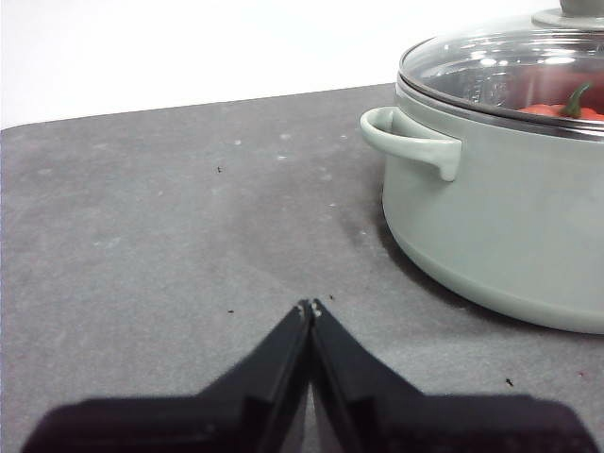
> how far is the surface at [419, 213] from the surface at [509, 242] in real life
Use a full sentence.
The distance separating the surface at [509, 242] and the surface at [419, 213] is roughly 6.1 cm.
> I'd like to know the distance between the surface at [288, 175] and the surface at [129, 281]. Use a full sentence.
From the surface at [288, 175] to the surface at [129, 281] it is 21.4 cm.
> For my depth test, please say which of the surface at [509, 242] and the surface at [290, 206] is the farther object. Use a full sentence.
When the surface at [509, 242] and the surface at [290, 206] are compared by camera distance, the farther is the surface at [290, 206].
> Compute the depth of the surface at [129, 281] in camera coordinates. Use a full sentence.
Along the camera's viewing axis, the surface at [129, 281] is 33.6 cm out.
